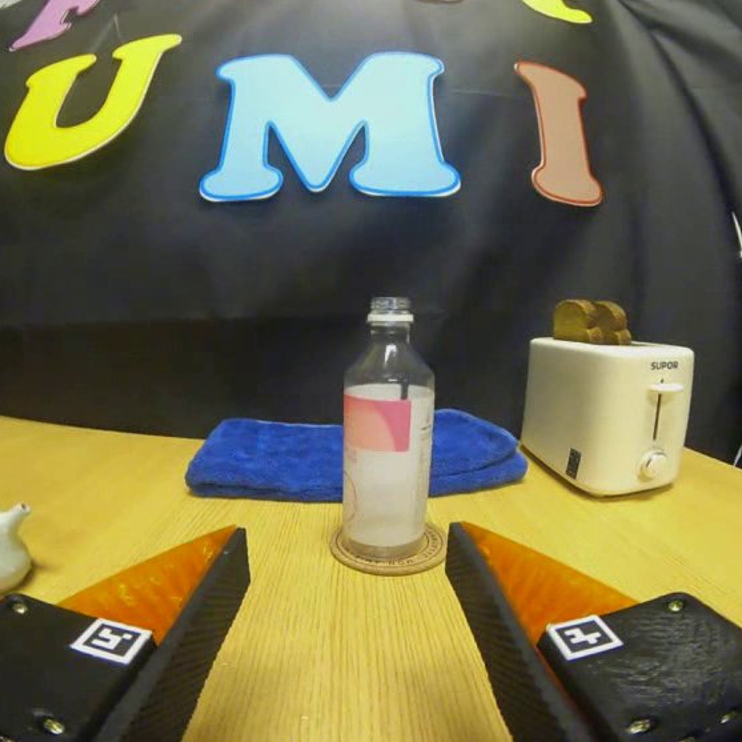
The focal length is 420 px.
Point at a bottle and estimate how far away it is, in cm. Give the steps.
Pixel: (386, 382)
Edge pixels: (344, 428), (432, 429)
Span in the image = √((432 − 344)² + (429 − 428)²) = 88 px
Physical span ≈ 5.5 cm
Depth = focal length × physical span ÷ span in the image = 420 × 5.5 ÷ 88 = 26.2 cm
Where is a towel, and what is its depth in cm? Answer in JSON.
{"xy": [263, 458], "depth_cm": 40.9}
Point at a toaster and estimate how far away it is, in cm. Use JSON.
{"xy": [605, 389], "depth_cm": 33.1}
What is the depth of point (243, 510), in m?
0.344
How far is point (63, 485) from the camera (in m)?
0.345
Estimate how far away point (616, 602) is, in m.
0.075
